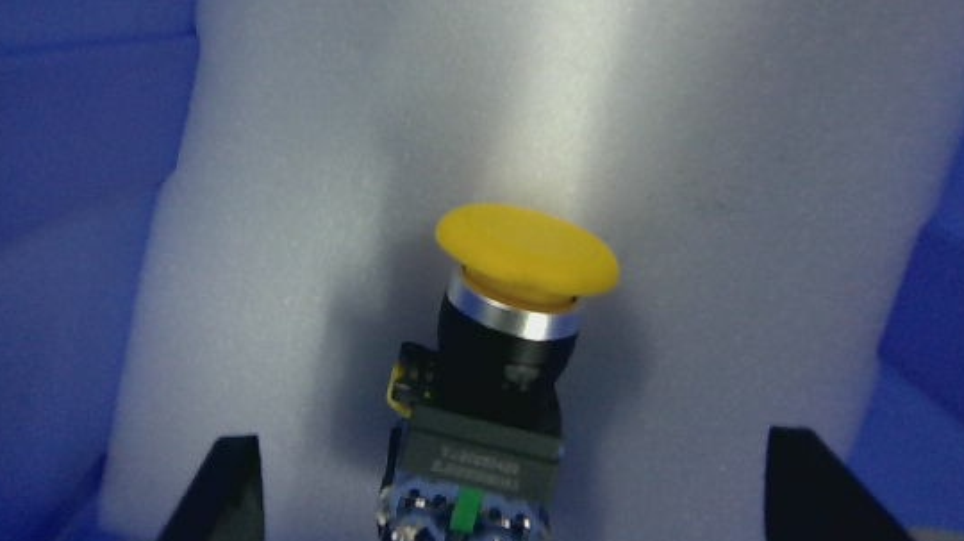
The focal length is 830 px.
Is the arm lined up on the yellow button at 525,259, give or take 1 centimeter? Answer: No.
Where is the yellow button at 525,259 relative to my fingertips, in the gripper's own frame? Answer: Right by 0.4 cm, up by 3.5 cm, forward by 1.8 cm.
